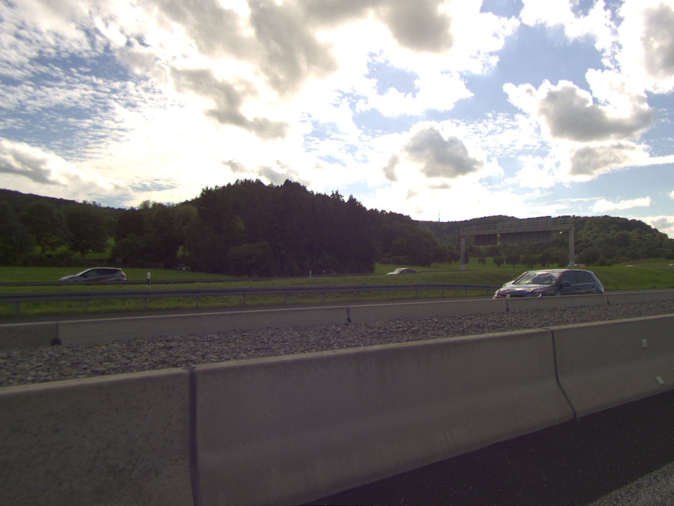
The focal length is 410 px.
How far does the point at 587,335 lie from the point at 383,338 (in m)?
2.25

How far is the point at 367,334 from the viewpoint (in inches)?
188

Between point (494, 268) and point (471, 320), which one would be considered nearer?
point (471, 320)

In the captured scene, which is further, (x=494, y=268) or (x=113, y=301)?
(x=494, y=268)

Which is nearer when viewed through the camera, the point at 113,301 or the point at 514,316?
the point at 514,316

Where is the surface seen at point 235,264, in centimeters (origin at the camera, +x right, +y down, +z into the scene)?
(-1888, 203, 7699)

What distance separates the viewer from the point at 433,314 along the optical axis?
6473 millimetres

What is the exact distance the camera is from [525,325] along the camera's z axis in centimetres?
555

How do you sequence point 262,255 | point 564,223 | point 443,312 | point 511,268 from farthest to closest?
point 262,255 → point 564,223 → point 511,268 → point 443,312

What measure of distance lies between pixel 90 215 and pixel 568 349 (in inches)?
3543

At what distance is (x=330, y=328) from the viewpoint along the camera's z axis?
16.4ft

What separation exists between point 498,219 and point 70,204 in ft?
262

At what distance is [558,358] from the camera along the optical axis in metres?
4.23

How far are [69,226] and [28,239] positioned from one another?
16.1 m

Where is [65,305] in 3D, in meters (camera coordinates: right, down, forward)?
(-11.38, 2.10, 17.22)

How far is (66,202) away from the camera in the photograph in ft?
260

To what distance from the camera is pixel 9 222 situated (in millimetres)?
62360

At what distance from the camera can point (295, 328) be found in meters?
5.06

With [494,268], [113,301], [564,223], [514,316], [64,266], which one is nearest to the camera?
[514,316]

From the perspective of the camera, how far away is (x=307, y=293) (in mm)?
23476

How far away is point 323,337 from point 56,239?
3262 inches

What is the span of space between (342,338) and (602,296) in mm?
7896

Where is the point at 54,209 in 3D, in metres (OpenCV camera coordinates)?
(-50.12, -7.44, 73.10)
